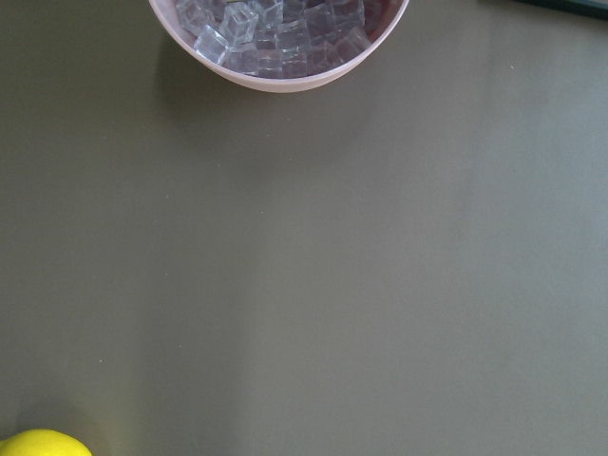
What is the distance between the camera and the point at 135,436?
38.1 cm
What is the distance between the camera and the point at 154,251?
39.0 cm
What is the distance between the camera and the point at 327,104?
40.0 cm
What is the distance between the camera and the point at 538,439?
38.7 cm
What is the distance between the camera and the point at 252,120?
39.8 cm
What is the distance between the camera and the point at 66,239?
38.9 cm
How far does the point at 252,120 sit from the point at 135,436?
29.7 cm
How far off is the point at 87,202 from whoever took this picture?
39.1 cm
